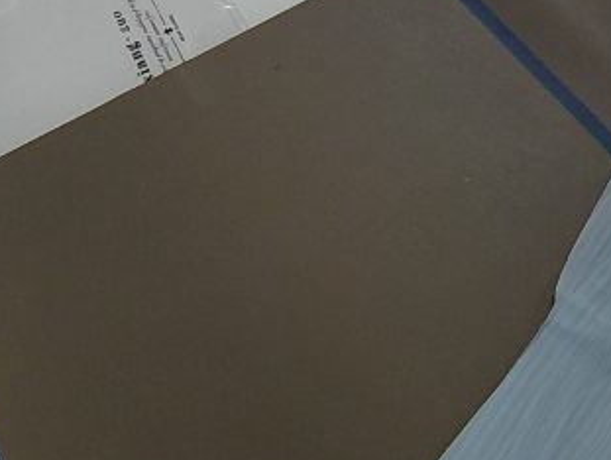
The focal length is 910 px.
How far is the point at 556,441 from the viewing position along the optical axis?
1.554ft

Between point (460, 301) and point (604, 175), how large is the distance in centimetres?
11.9

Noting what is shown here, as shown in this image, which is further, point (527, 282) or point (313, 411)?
point (527, 282)

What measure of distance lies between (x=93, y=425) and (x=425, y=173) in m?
0.245

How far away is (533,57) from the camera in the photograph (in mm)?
598

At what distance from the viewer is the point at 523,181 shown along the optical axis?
0.554 meters

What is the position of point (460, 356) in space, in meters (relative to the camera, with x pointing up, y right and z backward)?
(-0.069, 0.084, -0.500)

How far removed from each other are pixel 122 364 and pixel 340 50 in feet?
0.830

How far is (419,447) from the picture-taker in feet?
1.559

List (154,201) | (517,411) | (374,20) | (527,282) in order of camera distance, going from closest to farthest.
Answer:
1. (517,411)
2. (527,282)
3. (154,201)
4. (374,20)

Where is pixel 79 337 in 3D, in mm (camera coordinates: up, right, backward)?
(-61, -130, -515)

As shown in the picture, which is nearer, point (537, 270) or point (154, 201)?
point (537, 270)

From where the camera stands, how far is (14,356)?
51.1cm

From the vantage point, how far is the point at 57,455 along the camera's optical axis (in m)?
0.480

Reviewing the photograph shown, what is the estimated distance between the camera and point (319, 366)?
50.0 cm

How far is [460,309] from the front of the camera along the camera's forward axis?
51.4 centimetres

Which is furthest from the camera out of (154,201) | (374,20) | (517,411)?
(374,20)

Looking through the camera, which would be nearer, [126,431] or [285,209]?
[126,431]

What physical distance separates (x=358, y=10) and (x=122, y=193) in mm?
202

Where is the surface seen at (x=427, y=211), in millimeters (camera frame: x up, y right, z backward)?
(11, 71, -547)

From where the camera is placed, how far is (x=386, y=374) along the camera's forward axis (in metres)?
0.497

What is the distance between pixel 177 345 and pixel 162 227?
0.079 m

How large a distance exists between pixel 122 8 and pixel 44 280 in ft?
1.062
